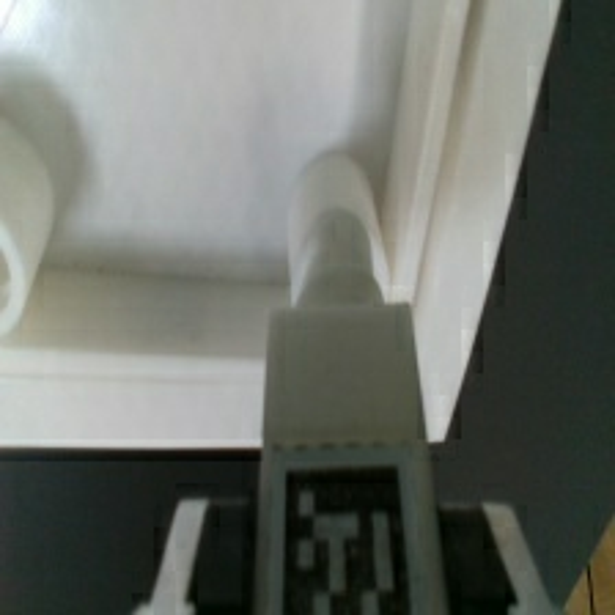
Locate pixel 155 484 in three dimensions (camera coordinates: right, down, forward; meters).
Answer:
(-0.077, 0.050, 0.214)

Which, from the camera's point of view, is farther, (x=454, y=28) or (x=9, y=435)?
(x=9, y=435)

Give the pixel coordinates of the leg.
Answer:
(344, 372)

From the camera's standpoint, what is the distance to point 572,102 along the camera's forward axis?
16.0 cm

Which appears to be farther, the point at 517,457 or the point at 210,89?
the point at 517,457

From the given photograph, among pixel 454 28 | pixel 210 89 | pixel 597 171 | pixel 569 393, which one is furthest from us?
pixel 569 393

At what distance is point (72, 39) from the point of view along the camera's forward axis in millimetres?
132

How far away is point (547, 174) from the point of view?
17.1 centimetres

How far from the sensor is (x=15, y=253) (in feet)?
0.426

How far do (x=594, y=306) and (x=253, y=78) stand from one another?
164 mm

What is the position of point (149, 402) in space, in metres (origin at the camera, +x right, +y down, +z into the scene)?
(-0.059, 0.020, 0.158)

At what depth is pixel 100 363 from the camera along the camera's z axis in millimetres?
154

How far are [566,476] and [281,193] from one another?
0.194 meters

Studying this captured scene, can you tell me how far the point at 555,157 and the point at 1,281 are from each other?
196 millimetres

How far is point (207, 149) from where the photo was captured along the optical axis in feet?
0.492

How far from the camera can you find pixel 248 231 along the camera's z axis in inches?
6.43

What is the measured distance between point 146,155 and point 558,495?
0.243 meters

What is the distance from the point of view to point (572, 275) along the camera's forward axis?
0.626 ft
